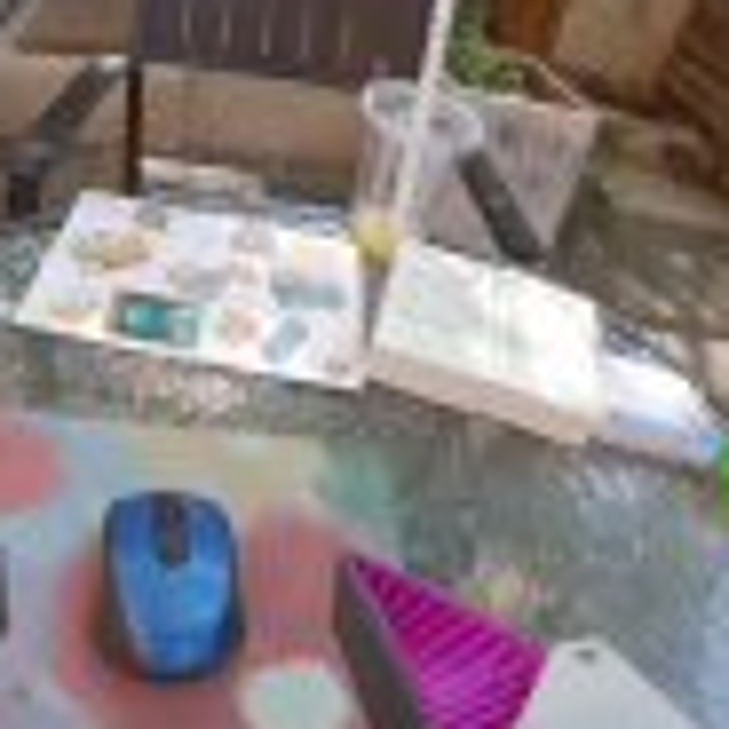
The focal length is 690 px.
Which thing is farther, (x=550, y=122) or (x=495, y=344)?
(x=550, y=122)

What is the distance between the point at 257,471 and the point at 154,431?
57mm

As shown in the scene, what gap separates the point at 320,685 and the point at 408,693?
190 mm

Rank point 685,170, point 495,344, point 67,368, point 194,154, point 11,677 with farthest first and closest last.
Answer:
point 685,170 → point 194,154 → point 495,344 → point 67,368 → point 11,677

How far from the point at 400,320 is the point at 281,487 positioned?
0.131 meters

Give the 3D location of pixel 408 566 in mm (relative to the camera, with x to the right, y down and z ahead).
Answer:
(25, 98, 331)

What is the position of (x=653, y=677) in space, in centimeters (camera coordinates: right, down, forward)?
(16.8, 16.5, 31.9)

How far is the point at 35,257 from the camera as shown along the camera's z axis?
41.0cm

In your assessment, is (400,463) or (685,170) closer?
(400,463)

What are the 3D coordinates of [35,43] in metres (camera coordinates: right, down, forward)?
(-0.965, -0.995, 1.791)

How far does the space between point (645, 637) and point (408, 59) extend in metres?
0.940

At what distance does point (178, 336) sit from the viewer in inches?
15.53

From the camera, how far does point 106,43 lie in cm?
185.5

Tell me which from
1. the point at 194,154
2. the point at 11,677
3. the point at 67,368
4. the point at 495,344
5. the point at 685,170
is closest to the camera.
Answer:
the point at 11,677

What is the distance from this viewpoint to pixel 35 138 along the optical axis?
2.173 ft

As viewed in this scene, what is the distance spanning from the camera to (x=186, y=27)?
0.954 meters

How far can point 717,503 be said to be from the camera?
422mm

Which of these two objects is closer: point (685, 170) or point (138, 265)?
point (138, 265)

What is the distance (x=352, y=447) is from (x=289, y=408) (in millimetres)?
42

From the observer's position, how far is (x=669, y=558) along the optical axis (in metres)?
0.379

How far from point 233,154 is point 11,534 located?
1990 mm

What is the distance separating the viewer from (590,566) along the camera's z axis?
0.360 meters

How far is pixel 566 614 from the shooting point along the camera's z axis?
33.5 cm
